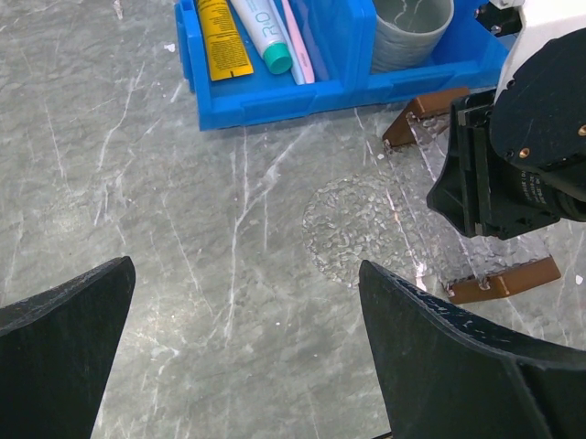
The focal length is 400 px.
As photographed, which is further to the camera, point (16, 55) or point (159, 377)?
point (16, 55)

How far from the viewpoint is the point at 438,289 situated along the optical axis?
40.4 cm

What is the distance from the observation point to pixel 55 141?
14.58 inches

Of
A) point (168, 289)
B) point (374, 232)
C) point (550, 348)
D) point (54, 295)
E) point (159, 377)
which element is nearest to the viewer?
point (550, 348)

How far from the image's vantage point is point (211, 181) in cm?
39.0

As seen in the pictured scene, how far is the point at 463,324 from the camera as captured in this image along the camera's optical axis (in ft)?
0.29

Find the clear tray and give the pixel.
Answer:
(372, 216)

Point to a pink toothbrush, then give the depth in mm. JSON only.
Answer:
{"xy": [297, 43], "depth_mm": 438}

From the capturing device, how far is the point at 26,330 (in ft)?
0.26

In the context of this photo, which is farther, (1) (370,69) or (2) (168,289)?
(1) (370,69)

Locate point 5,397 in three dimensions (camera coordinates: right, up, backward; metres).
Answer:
(-0.056, -0.035, -0.072)

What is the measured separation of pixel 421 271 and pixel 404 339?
0.32 metres

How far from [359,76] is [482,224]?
7.17 inches

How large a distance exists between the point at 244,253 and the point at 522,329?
28.7 centimetres

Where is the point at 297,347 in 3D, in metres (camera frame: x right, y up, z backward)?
(0.003, -0.117, -0.360)

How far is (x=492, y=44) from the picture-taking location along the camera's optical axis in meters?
0.41

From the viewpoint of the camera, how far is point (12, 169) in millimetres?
354

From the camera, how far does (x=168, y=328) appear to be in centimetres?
34.3

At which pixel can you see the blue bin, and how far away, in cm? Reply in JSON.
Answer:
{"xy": [267, 103], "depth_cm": 36.7}

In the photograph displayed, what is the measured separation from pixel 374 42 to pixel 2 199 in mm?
385
